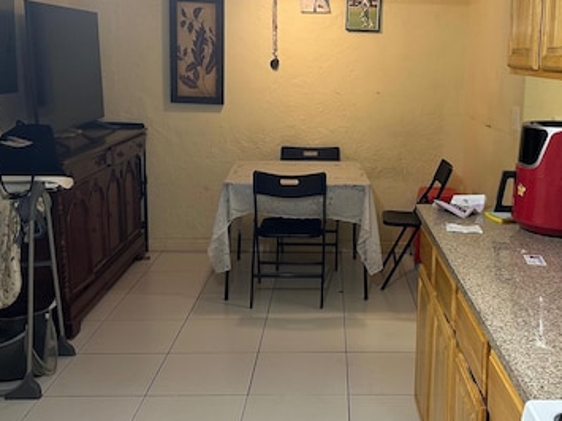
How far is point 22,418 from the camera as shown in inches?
122

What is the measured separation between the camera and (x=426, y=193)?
4612mm

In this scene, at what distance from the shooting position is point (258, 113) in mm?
5377

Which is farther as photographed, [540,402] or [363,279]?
[363,279]

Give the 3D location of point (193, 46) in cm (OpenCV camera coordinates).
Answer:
(-65, -125, 528)

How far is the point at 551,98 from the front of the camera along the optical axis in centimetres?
310

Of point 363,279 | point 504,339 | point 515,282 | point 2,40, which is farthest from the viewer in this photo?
point 363,279

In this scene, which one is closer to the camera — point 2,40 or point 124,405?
point 124,405

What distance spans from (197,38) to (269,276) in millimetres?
1977

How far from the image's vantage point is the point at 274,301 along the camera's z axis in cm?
439

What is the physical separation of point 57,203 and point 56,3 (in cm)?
197

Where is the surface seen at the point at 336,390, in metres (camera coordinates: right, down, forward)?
(0.26, 0.83, 3.23)

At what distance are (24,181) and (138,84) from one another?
90.1 inches

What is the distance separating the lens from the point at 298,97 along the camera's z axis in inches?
209

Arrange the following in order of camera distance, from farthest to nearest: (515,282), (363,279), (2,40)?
(363,279)
(2,40)
(515,282)

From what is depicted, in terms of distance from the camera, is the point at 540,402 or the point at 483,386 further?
the point at 483,386

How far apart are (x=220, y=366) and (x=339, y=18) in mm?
2860

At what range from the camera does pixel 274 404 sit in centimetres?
312

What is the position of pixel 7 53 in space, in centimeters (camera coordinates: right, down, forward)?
(-152, -89, 402)

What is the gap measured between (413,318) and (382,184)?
161cm

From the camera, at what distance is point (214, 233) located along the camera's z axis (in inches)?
171

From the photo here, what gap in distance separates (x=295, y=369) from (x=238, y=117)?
97.7 inches

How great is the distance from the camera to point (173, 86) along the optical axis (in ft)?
17.6
